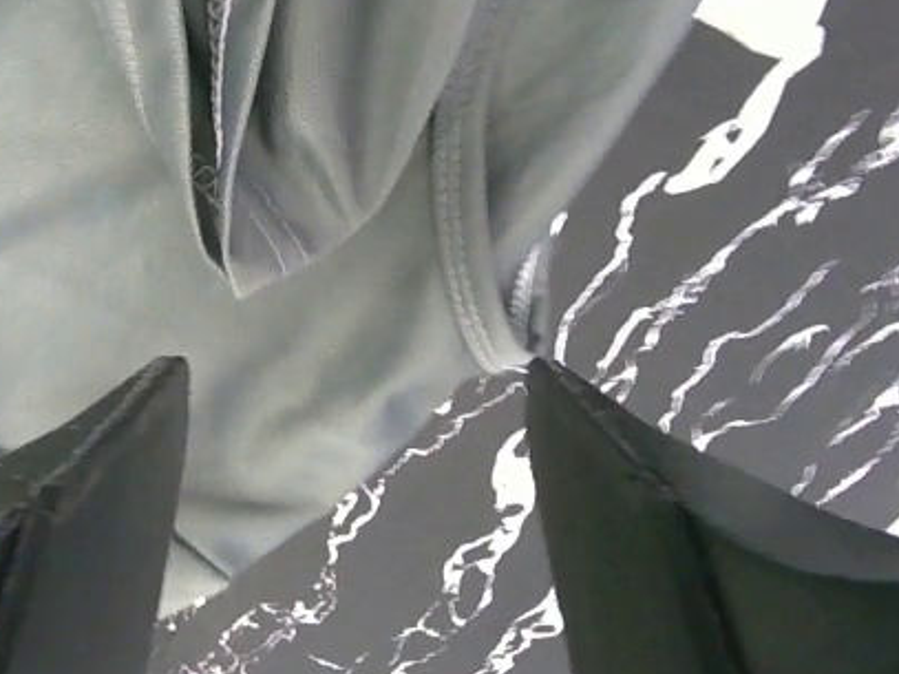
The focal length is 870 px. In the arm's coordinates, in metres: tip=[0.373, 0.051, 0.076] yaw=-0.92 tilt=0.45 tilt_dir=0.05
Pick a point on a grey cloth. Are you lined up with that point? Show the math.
Grey cloth: pixel (87, 49)
Going straight down, the gripper lands at: (282, 215)
Gap right in the picture ~ -0.038 m
Gap up in the picture ~ 0.043 m
Picture right, in the arm's axes = (cos(yaw), sin(yaw)) = (cos(-0.92), sin(-0.92)) = (0.606, -0.796)
Picture up, in the arm's axes = (-sin(yaw), cos(yaw)) = (0.796, 0.606)
Move = gap right * picture right + gap up * picture up = -0.038 * (0.606, -0.796) + 0.043 * (0.796, 0.606) = (0.011, 0.056) m
Target = tip + move = (0.373, 0.051) + (0.011, 0.056) = (0.384, 0.107) m
Distance to move = sqrt(0.011**2 + 0.056**2) = 0.057 m
Lined up (within 0.02 m)? 0.057 >= 0.02, so no
